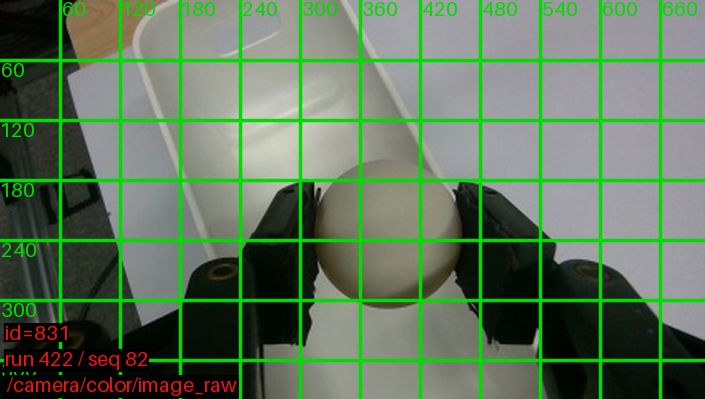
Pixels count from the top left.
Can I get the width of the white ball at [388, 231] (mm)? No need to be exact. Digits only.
38

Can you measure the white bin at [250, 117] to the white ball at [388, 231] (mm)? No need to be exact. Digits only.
194

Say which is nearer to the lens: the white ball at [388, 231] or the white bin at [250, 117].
white ball

